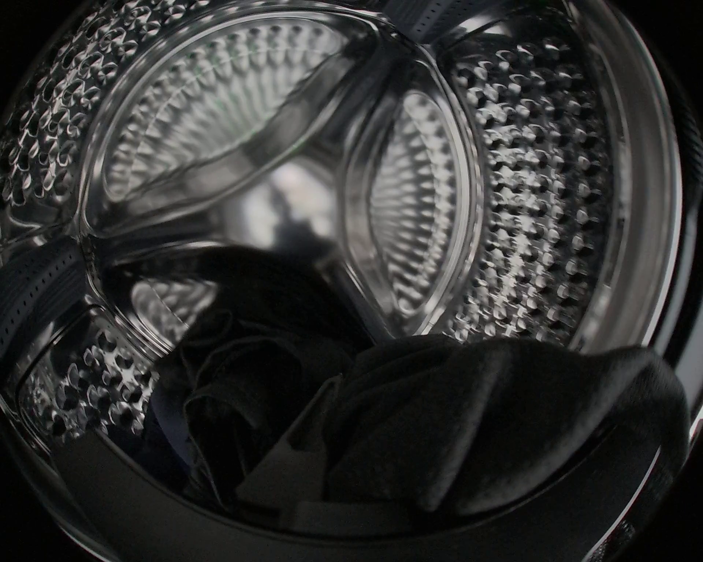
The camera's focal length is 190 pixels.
**Question:** Quick one: depth of the spot at pixel (397, 285)? [cm] Roughly is fine. Digits only.
**Answer:** 23

**Question:** Quick one: depth of the spot at pixel (407, 304)? [cm] Roughly is fine. Digits only.
**Answer:** 24

**Question:** Estimate how far the spot at pixel (407, 304) lies from the spot at pixel (397, 285) in the physical scene. [cm] Roughly is fine. Digits only.
**Answer:** 3

